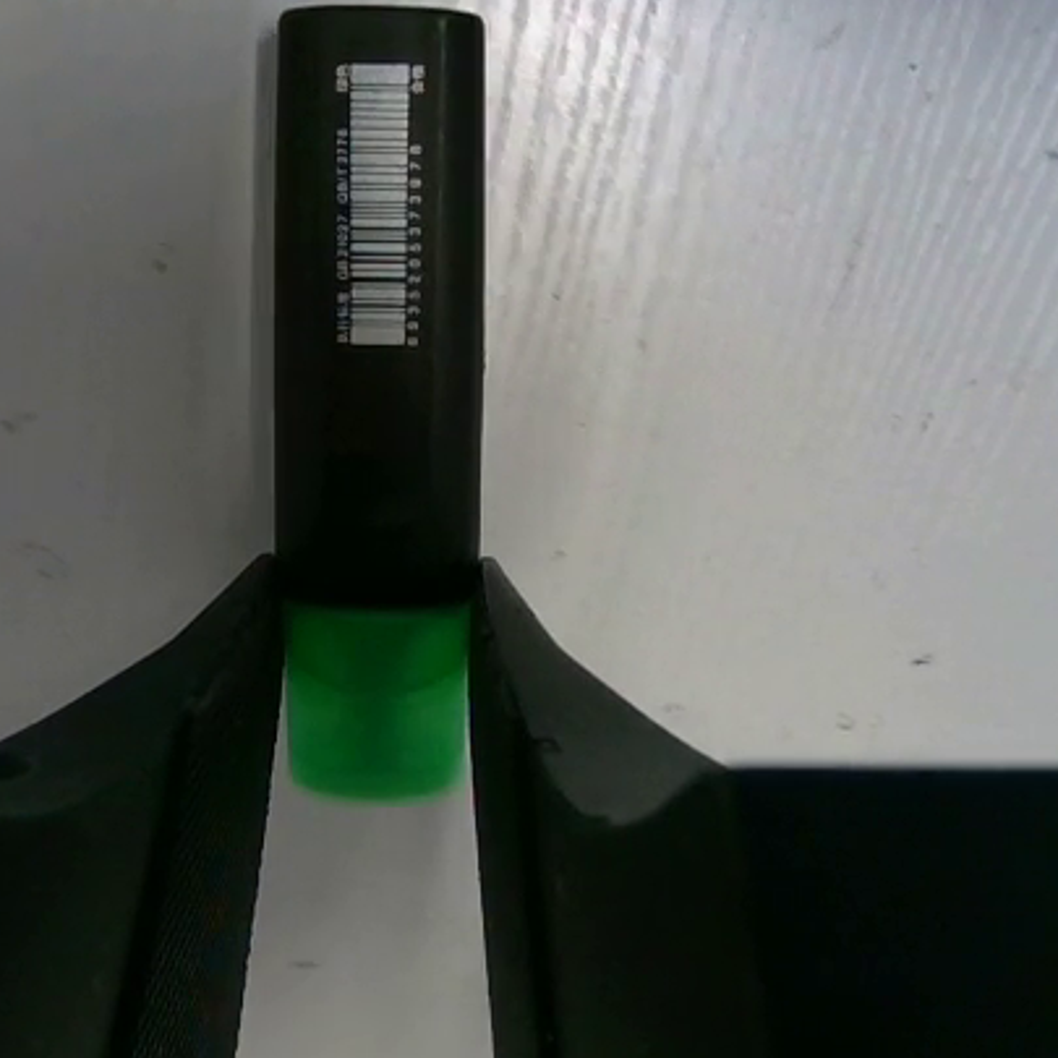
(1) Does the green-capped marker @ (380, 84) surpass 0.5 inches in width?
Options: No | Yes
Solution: Yes
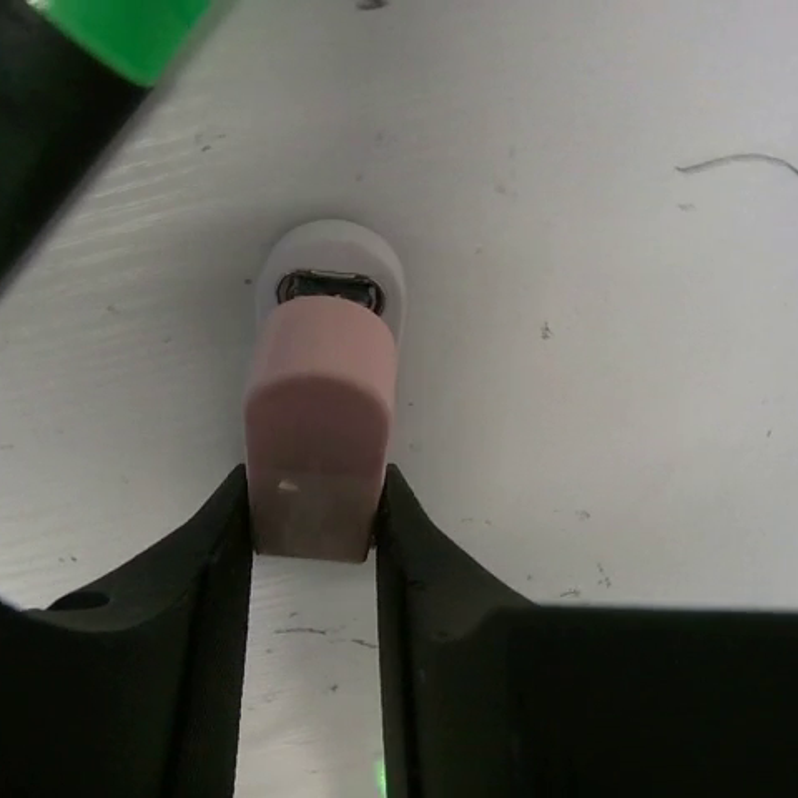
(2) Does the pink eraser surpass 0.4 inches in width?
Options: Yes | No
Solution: Yes
